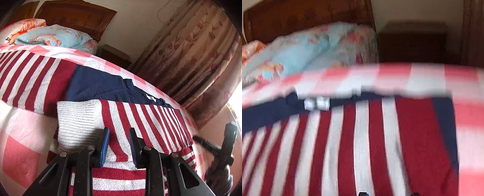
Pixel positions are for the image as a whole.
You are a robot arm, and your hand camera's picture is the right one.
1. Estimate how far from the lens the dark nightstand at column 413, row 43 is. No need to be exact.
125 centimetres
2. Estimate how far from the lens the point at column 397, row 187 is. No need to be exact.
14 centimetres
3. Estimate how far from the lens the point at column 425, row 121 is. No need to be exact.
20 centimetres
